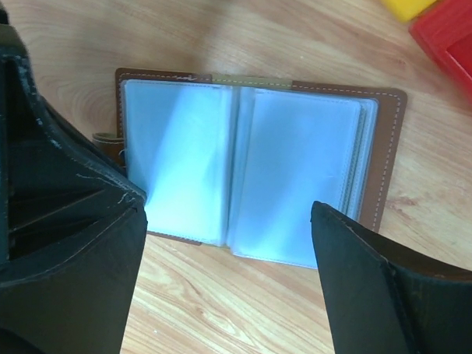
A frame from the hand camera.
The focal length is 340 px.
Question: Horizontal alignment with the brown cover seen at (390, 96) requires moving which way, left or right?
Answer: right

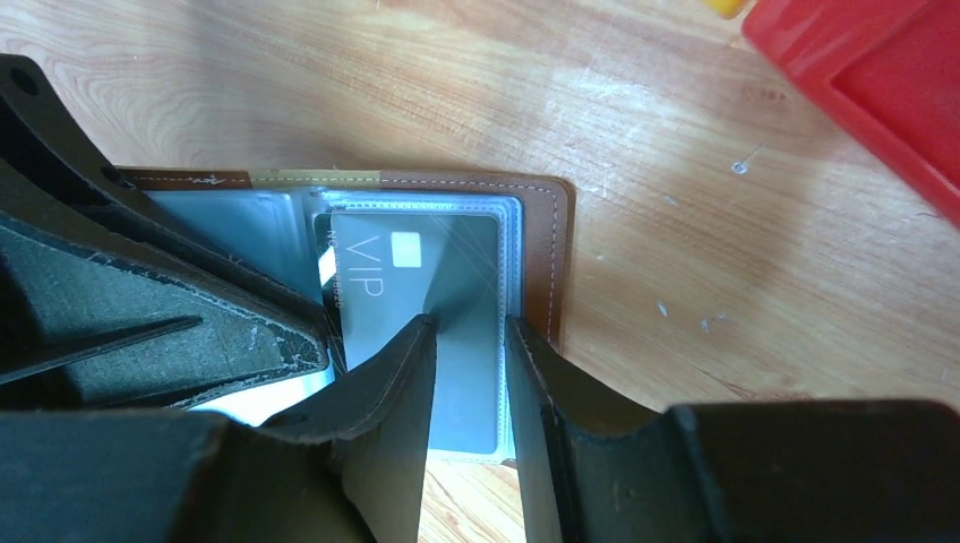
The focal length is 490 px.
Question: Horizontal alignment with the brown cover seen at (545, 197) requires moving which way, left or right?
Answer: right

